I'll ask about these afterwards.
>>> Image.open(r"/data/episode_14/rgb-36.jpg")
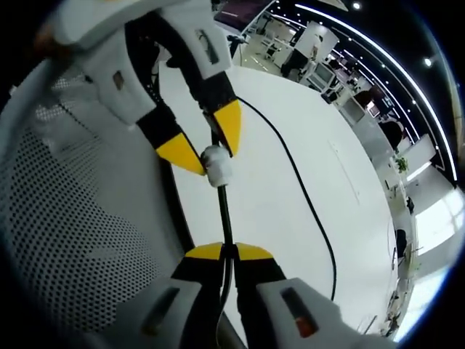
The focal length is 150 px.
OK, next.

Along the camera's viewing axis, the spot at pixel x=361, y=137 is 99.7 cm out.
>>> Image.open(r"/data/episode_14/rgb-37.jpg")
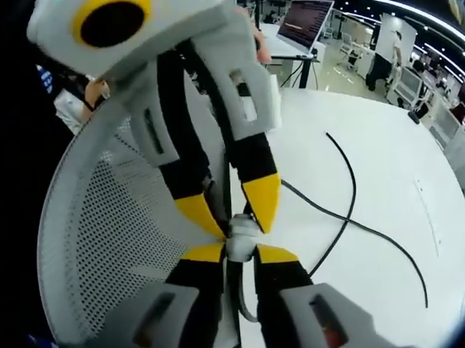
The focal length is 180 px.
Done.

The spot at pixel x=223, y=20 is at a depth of 5.5 cm.
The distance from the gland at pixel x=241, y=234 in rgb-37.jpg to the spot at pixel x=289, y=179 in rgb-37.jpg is 26.9 cm.
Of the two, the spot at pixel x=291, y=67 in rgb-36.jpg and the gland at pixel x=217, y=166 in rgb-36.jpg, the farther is the spot at pixel x=291, y=67 in rgb-36.jpg.
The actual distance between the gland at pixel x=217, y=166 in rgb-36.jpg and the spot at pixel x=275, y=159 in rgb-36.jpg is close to 26.9 cm.
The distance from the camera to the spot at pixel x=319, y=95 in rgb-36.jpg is 86.7 cm.
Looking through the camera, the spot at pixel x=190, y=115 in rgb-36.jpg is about 32.1 cm away.
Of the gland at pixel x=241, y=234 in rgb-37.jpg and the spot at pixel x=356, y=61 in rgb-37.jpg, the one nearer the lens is the gland at pixel x=241, y=234 in rgb-37.jpg.
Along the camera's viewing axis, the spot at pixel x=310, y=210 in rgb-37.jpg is 30.5 cm out.
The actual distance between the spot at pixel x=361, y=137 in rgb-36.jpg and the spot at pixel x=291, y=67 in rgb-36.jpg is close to 317.0 cm.
